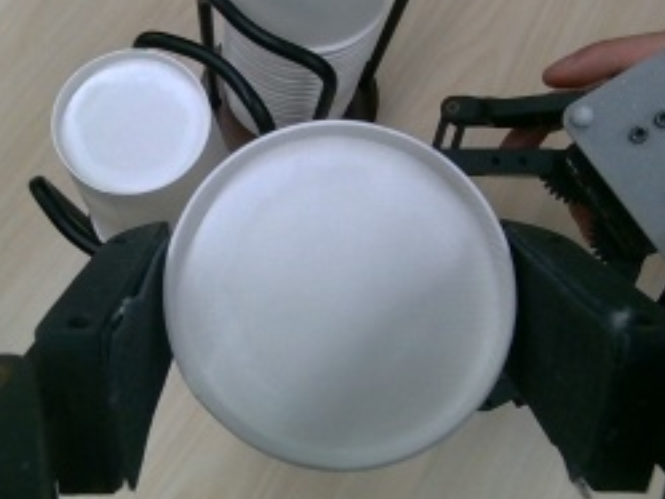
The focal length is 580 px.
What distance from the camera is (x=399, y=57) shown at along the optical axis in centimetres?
37.1

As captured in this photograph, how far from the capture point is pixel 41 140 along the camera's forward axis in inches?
12.88

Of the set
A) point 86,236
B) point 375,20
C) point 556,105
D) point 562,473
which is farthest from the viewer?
point 562,473

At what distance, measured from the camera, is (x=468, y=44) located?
38.1 cm

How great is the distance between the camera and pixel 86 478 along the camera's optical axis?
0.072 meters

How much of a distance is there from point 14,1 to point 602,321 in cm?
39.4

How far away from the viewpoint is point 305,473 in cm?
31.2

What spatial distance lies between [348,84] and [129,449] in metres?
0.246

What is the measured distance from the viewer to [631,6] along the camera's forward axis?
0.408 metres

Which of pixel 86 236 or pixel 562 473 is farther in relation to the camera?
pixel 562 473

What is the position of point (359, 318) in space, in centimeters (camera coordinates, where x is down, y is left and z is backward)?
(1.0, -0.4, -8.8)

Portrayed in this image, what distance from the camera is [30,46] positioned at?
0.338 metres

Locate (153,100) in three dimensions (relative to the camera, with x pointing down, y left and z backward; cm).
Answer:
(-5.2, 6.2, -19.3)

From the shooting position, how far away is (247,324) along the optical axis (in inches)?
3.44

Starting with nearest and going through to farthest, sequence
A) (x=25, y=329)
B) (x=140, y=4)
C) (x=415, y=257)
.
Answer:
1. (x=415, y=257)
2. (x=25, y=329)
3. (x=140, y=4)

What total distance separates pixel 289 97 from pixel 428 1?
160 mm

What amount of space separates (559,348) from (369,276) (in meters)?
0.028

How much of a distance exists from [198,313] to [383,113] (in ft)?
0.967

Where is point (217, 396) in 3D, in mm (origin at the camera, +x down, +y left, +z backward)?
(22, 17, -86)

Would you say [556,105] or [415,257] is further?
[556,105]

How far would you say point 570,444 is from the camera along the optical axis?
0.268 ft

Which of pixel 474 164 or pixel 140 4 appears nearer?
pixel 474 164

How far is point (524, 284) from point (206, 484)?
259mm
